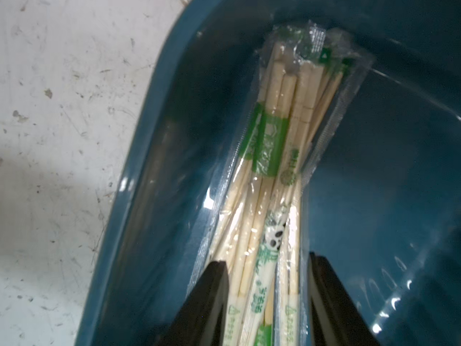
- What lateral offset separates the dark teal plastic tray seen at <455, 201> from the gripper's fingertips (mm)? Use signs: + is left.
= -103
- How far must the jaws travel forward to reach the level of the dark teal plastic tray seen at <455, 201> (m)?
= 0.041
